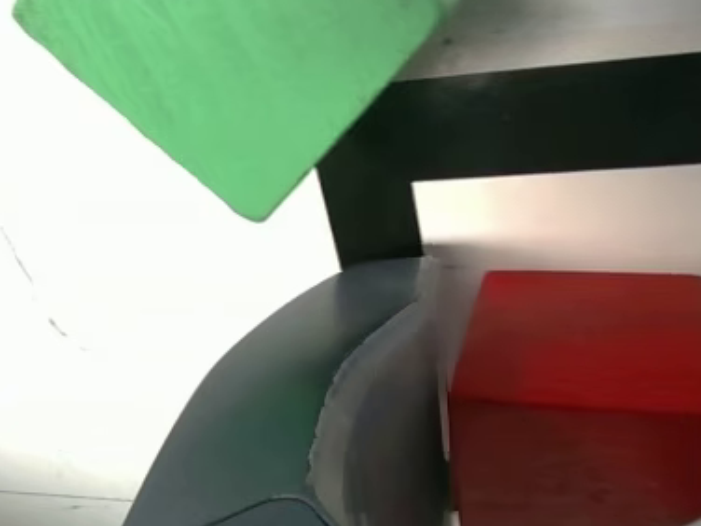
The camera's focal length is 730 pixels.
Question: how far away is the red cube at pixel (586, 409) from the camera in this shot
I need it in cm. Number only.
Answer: 10.5

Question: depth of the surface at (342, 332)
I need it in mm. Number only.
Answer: 100

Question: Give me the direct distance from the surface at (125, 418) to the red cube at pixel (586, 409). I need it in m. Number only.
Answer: 0.131

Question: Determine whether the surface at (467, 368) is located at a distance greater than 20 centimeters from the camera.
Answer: no

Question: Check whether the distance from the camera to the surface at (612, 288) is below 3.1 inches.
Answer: no

